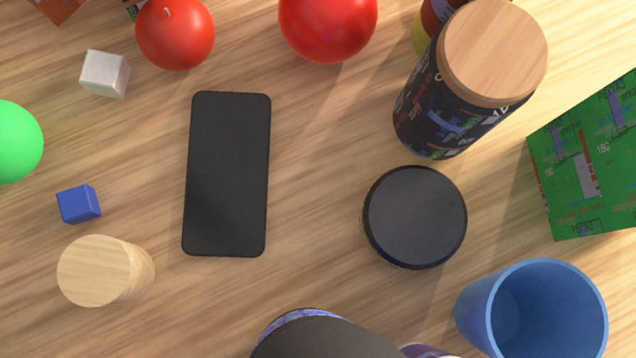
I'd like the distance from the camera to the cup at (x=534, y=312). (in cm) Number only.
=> 45.2
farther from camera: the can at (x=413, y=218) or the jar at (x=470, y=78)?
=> can
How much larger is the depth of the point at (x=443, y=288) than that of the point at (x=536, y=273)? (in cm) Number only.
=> 6.8
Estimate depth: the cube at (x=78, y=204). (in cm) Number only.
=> 45.2
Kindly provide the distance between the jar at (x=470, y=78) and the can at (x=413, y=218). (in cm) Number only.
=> 13.9
